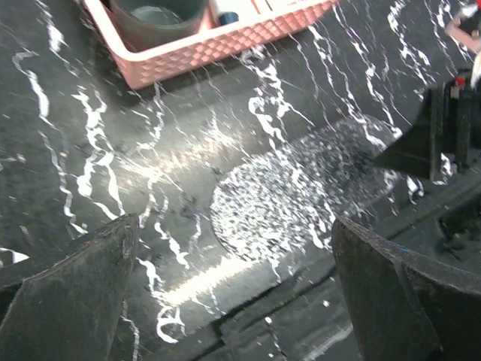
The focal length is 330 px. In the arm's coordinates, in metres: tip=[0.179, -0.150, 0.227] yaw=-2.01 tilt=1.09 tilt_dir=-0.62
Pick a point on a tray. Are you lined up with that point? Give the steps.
Tray: pixel (287, 203)
Spot straight below the gripper: (172, 235)
Gap right in the picture ~ 0.138 m
Gap up in the picture ~ 0.040 m
Picture right, in the arm's axes = (cos(yaw), sin(yaw)) = (cos(-2.01), sin(-2.01)) = (-0.425, -0.905)
Picture up, in the arm's axes = (-sin(yaw), cos(yaw)) = (0.905, -0.425)
Move = gap right * picture right + gap up * picture up = 0.138 * (-0.425, -0.905) + 0.040 * (0.905, -0.425) = (-0.022, -0.142) m
Goal = tip + move = (0.179, -0.150) + (-0.022, -0.142) = (0.157, -0.292) m
Length of the move = sqrt((-0.022)**2 + (-0.142)**2) = 0.144 m
Lined up (within 0.02 m)? 0.144 >= 0.02, so no
